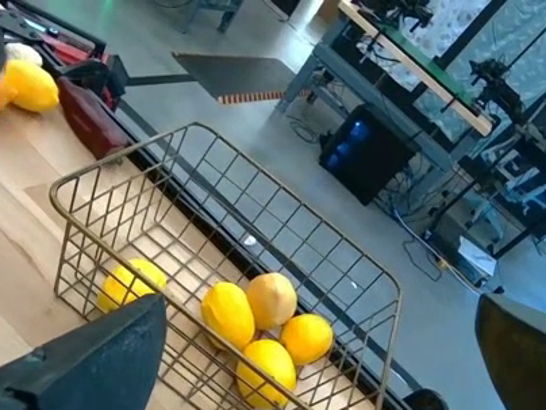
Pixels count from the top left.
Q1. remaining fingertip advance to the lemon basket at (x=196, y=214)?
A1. ~41.6 cm

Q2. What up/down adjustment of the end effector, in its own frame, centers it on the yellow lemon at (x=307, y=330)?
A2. down 18.9 cm

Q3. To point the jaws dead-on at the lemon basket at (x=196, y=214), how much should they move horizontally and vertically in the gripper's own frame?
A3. left 11.8 cm, down 10.0 cm

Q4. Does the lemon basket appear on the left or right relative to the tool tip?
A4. left

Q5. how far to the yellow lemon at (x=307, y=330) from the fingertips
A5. ~35.3 cm

